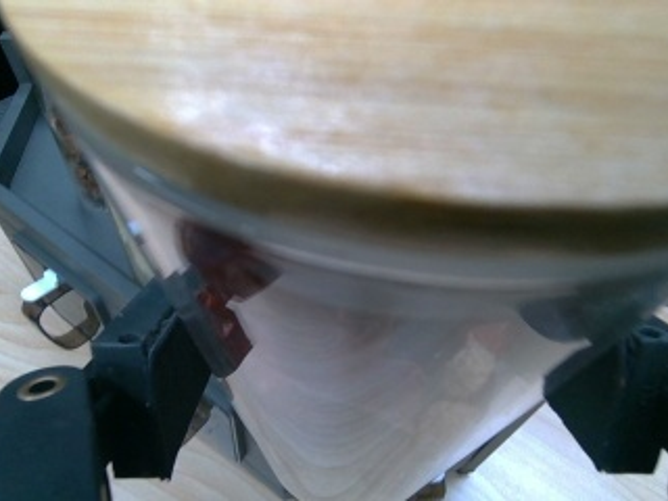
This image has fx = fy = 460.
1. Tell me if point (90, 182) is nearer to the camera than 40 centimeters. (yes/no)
yes
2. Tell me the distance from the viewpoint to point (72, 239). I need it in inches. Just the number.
10.0
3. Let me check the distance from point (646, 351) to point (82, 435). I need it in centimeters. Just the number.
8.0
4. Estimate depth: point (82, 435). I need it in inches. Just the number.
2.2
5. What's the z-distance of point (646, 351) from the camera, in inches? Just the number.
2.7
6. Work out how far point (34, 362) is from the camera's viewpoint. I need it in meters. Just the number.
0.356
